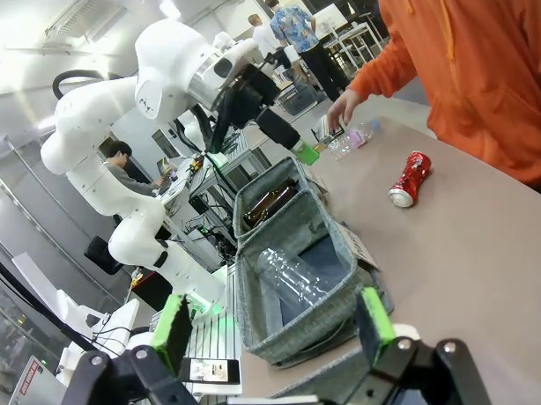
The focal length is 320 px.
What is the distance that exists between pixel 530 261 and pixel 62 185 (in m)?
4.837

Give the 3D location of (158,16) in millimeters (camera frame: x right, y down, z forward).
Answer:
(-1505, -2525, 3596)

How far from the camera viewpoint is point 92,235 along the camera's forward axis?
4.033 meters

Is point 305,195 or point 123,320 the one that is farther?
point 123,320

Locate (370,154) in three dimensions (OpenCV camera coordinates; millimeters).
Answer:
(272, -131, 829)

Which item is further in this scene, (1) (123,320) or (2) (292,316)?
(1) (123,320)

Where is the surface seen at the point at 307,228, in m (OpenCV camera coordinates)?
(0.079, 0.056, 0.678)

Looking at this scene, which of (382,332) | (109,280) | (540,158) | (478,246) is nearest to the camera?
(382,332)

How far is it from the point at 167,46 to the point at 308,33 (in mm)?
4291

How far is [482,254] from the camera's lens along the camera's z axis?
394 mm

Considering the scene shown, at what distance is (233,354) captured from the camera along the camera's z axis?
0.777m

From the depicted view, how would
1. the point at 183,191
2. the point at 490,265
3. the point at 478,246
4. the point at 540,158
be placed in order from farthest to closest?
the point at 183,191 → the point at 540,158 → the point at 478,246 → the point at 490,265

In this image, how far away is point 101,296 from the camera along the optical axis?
144.45 inches

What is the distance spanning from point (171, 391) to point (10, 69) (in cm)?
340.2

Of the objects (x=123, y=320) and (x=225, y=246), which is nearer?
(x=123, y=320)

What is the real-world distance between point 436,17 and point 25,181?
4.337m

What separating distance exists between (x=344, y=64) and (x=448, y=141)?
16.050 feet

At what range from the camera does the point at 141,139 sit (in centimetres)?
466.8

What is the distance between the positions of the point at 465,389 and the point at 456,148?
67.7 centimetres

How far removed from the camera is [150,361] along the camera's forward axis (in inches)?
3.58

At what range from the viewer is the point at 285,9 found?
12.958 ft

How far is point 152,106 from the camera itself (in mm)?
471

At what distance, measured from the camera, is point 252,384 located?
48.0 centimetres
